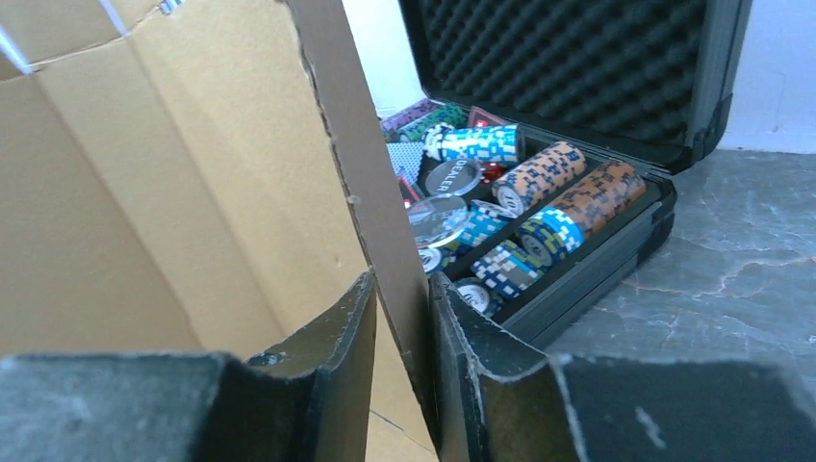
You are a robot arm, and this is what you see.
> Ignoring the half of the frame that the part of the black case at (607, 72) is in, which half remains to look at, left or right?
left
> Which way should the camera pan to bring the black case at (607, 72) to the middle of the frame: right or left?
right
